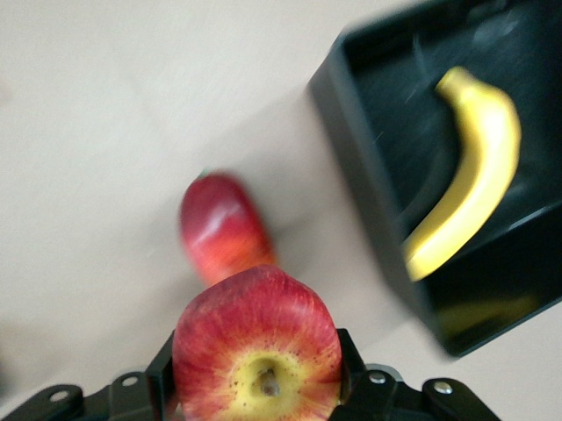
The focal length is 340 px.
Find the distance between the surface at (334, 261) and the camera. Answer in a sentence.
That's 32.4cm.
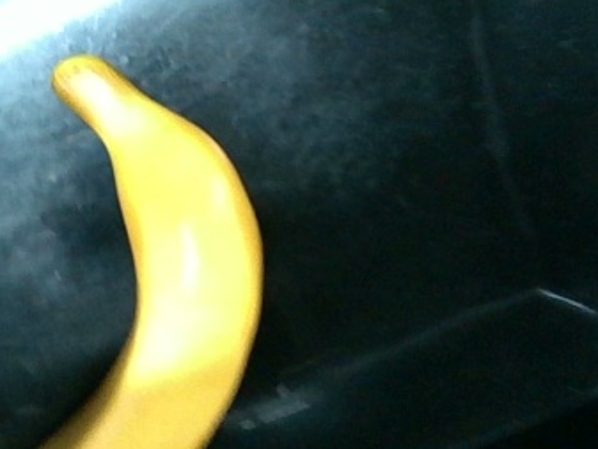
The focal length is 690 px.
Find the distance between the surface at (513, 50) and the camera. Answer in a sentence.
That's 24.4cm.
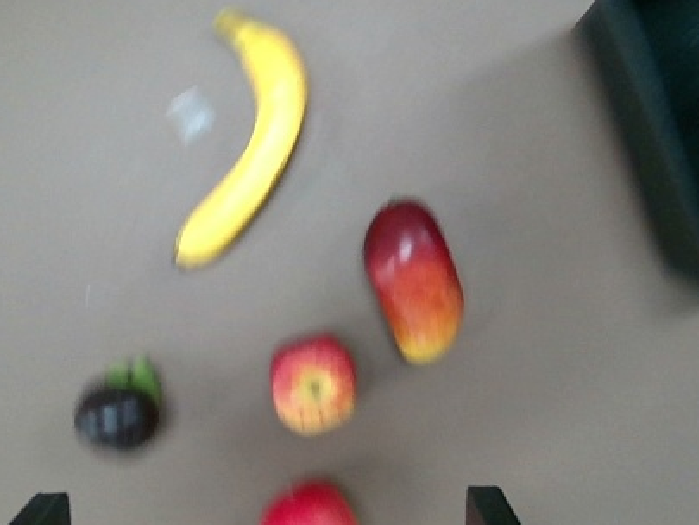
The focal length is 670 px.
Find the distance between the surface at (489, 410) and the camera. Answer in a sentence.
That's 55.2cm.
